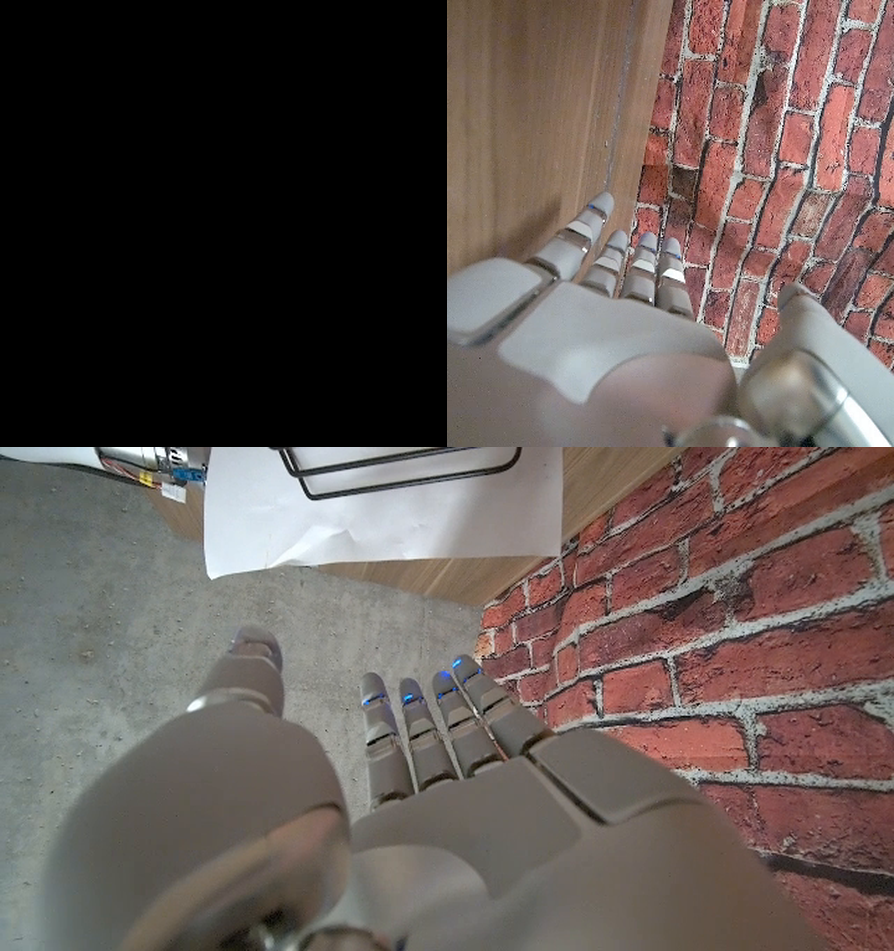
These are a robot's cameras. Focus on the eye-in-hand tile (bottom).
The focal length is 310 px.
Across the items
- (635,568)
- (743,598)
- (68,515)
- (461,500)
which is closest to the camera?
(461,500)

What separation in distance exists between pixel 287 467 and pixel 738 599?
43.6cm

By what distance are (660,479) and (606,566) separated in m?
0.115

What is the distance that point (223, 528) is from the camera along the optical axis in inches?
9.86

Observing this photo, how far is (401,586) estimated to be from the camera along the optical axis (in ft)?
2.694

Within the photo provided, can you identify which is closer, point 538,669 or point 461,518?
point 461,518

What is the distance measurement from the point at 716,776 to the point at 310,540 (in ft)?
1.503

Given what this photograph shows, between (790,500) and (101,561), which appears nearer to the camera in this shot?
(790,500)

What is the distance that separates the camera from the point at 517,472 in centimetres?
20.4

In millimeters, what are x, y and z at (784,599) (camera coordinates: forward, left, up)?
(297, -329, 93)

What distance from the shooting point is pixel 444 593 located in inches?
33.06

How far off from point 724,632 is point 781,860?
0.697 feet

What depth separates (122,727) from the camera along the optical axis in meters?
0.608

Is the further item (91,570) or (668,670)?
(91,570)

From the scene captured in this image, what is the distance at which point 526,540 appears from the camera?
211 millimetres

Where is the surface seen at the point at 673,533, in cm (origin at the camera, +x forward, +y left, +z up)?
(40.3, -30.4, 20.6)

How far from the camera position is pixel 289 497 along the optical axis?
23.8cm

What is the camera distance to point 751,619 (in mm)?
319

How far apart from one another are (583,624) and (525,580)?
282 mm

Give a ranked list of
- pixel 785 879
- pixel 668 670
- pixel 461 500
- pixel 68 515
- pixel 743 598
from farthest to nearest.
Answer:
pixel 68 515
pixel 668 670
pixel 743 598
pixel 785 879
pixel 461 500

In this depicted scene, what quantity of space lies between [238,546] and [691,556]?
1.599 feet

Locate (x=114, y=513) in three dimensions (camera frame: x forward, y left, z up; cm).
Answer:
(63.4, 65.8, 35.9)

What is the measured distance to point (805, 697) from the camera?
0.285m
